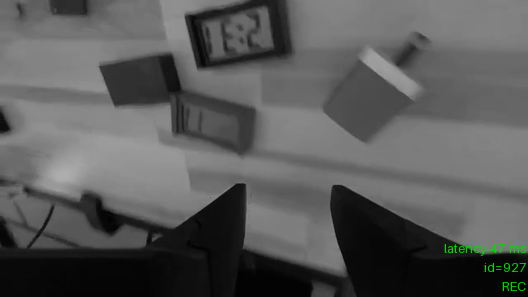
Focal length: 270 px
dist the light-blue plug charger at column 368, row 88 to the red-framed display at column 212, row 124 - 4 inches
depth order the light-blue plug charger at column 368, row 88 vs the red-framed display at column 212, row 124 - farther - the red-framed display
